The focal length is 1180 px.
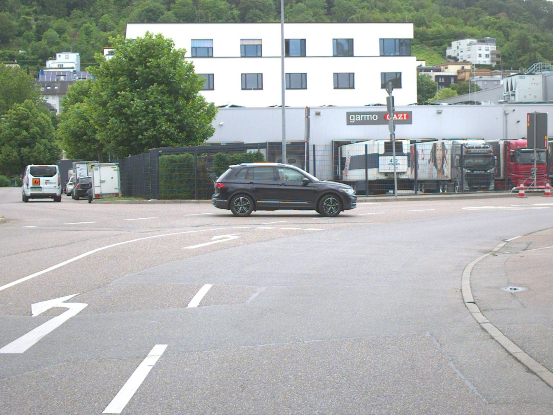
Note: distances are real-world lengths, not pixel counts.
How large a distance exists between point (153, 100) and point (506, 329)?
5153cm

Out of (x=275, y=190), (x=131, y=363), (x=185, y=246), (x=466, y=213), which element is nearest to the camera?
(x=131, y=363)

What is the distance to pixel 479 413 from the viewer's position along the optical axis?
25.9ft

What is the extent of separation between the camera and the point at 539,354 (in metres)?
9.96

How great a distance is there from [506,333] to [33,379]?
188 inches

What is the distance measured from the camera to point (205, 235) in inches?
1097

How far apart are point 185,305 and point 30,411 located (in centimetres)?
635

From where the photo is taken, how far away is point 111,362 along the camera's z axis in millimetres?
9820

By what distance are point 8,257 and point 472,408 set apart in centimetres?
1453

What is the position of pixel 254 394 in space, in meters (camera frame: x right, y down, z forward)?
(-0.16, 1.32, 8.46)

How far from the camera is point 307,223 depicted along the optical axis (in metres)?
33.3

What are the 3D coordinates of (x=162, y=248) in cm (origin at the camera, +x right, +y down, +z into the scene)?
(-226, 81, 2351)

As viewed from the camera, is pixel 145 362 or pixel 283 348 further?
pixel 283 348

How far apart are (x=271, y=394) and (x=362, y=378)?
3.01 feet

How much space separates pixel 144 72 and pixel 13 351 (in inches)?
2096

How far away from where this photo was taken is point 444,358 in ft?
32.9

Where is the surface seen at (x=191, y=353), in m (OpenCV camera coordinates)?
(-0.74, 1.26, 10.31)

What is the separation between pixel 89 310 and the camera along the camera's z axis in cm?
1329

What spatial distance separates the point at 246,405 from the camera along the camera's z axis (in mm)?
7958

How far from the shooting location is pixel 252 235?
91.8ft

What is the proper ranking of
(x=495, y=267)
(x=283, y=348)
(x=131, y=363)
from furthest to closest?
(x=495, y=267) → (x=283, y=348) → (x=131, y=363)

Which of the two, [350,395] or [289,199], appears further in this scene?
[289,199]

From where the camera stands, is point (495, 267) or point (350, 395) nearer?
point (350, 395)
